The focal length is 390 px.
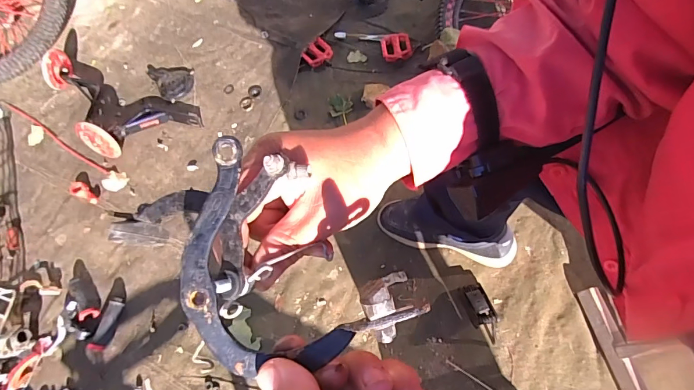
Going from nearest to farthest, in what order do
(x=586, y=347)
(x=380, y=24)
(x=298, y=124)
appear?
(x=586, y=347), (x=298, y=124), (x=380, y=24)

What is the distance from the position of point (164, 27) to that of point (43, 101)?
39.4cm

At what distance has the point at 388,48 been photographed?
3.319 ft

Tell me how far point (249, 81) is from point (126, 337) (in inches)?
25.31

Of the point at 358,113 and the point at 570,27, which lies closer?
the point at 570,27

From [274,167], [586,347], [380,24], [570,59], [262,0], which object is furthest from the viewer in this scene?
[262,0]

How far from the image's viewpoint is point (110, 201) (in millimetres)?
977

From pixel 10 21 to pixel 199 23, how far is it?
588 mm

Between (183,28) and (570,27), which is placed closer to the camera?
(570,27)

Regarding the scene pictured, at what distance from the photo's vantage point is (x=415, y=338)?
28.62 inches

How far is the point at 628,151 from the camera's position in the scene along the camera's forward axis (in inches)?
12.58

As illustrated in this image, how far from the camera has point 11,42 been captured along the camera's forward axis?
1261 millimetres

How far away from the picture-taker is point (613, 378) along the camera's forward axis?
0.64m

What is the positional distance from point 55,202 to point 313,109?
672 mm

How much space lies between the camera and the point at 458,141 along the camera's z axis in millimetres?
270

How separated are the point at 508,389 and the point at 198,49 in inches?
45.03

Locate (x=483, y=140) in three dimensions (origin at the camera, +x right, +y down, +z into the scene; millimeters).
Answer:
(99, -39, 278)

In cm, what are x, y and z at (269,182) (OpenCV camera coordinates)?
(-4.1, -0.7, 21.5)

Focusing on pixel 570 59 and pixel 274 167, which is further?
pixel 570 59

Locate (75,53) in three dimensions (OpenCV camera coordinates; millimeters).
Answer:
(-825, -433, 1255)

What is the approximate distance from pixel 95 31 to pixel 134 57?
0.22 meters

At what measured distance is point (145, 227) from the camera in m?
0.24

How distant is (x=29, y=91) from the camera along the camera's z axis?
120.9 cm
